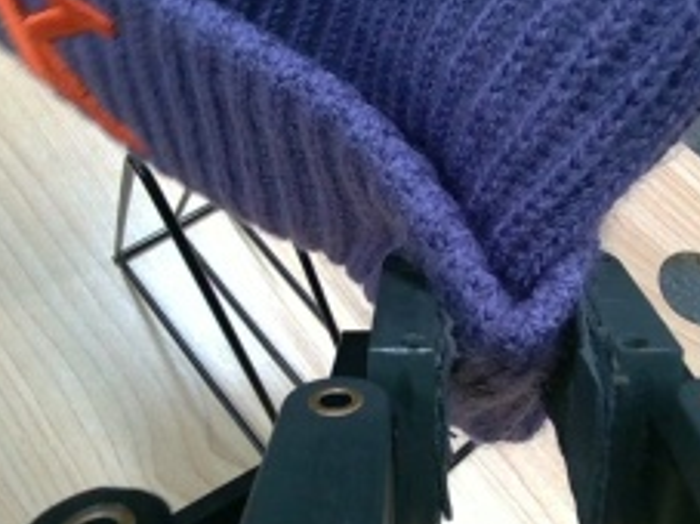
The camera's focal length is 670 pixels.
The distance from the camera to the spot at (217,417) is 32.2 cm.
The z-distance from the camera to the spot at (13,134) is 40.0 cm.
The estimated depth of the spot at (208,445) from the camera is 31.6 cm.
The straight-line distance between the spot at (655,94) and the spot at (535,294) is 2.6 cm.
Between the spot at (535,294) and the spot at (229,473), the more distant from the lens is the spot at (229,473).
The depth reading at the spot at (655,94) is 6.2 cm.
